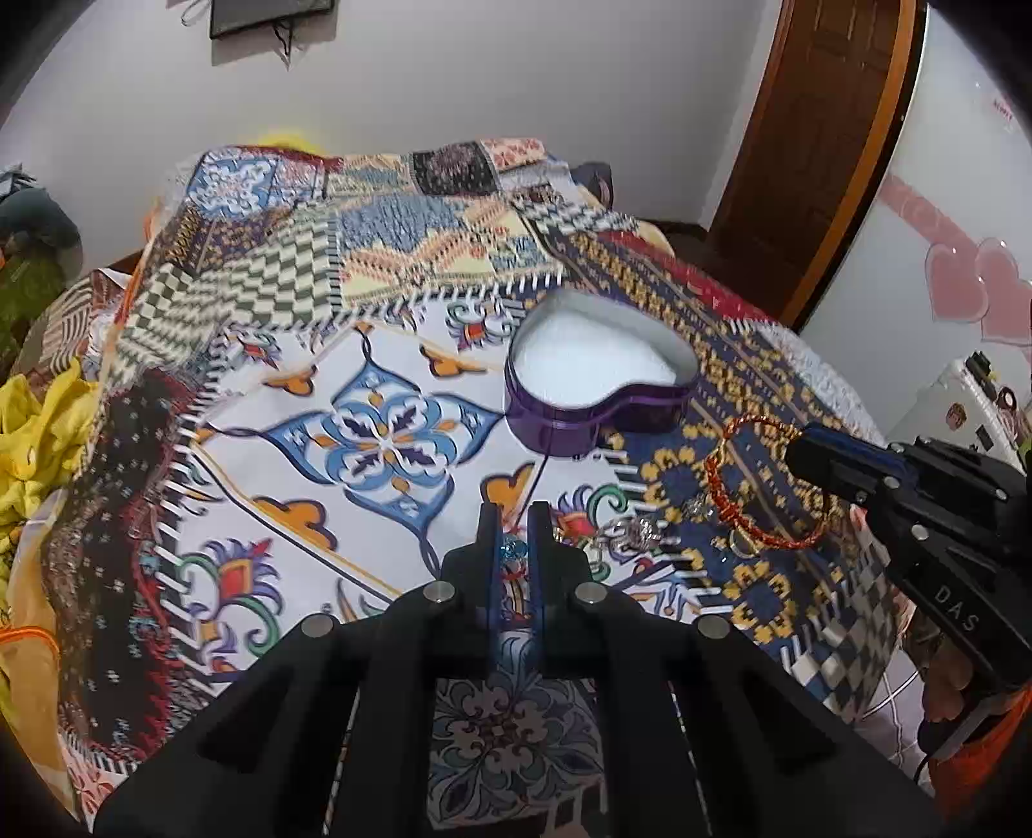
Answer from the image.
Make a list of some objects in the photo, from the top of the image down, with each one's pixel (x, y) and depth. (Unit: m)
- yellow cloth: [284, 139], 0.896 m
- purple heart-shaped box: [640, 406], 0.182 m

